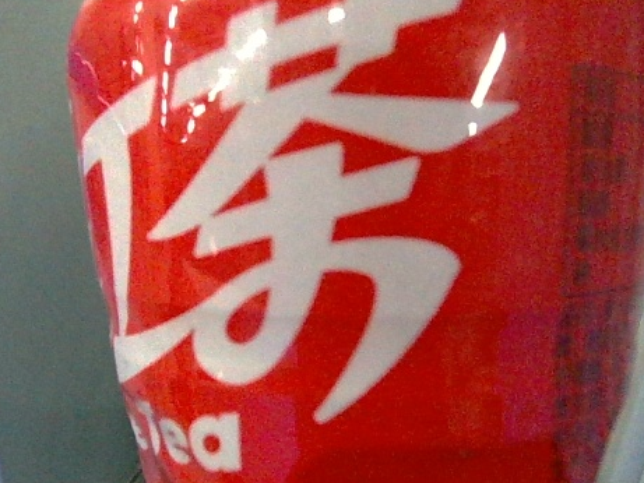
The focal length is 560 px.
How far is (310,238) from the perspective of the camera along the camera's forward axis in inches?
2.35

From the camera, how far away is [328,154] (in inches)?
2.30

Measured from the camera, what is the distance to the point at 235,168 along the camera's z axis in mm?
60

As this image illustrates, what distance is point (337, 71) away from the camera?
0.188ft

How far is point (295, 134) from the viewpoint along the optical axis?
5.8 centimetres

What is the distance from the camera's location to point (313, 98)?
0.190ft

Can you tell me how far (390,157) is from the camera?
5.9 cm
